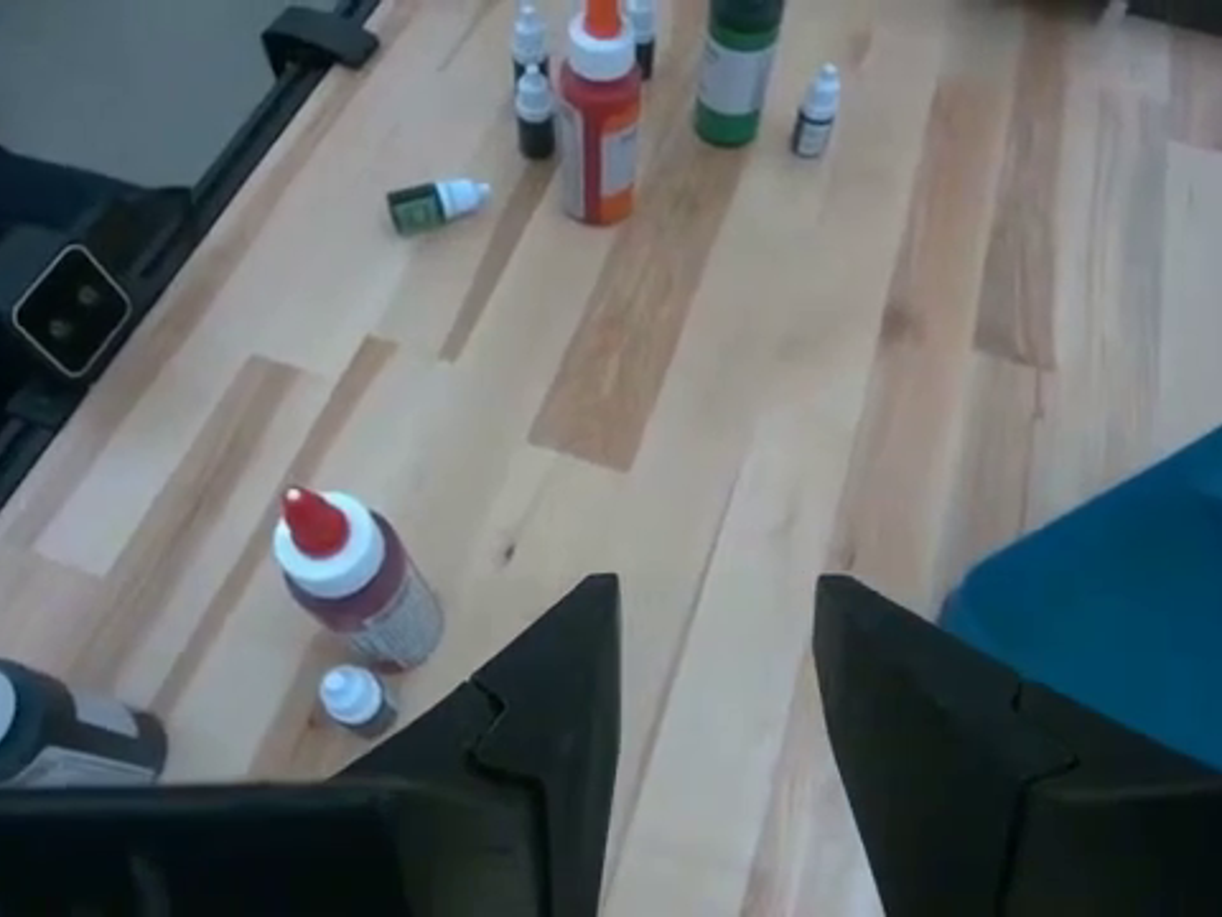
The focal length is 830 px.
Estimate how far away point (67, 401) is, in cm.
34.7
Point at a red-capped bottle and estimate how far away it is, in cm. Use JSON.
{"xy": [357, 584], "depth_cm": 23.4}
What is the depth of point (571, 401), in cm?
36.4
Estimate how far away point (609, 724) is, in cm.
9.2
